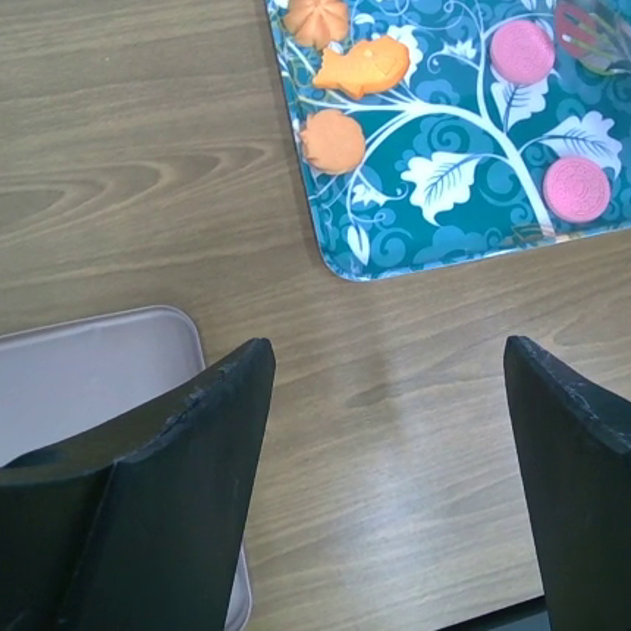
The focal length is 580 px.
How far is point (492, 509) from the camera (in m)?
0.33
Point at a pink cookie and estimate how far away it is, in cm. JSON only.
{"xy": [575, 190], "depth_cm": 36.5}
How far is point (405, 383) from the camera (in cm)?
33.8
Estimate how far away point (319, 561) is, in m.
0.32
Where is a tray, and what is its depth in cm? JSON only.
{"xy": [41, 396], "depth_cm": 30.9}
